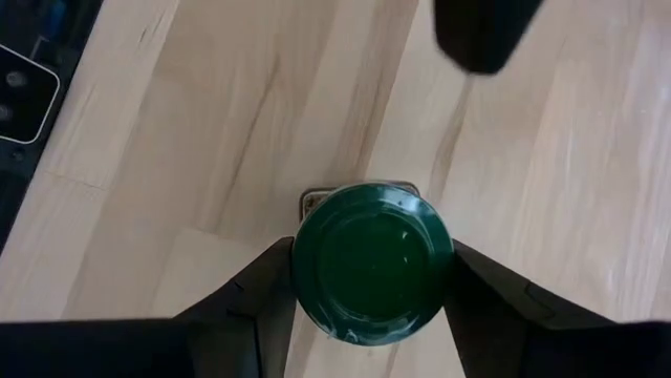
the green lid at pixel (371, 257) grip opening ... 4.1 centimetres
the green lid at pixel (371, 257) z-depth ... 8.8 centimetres
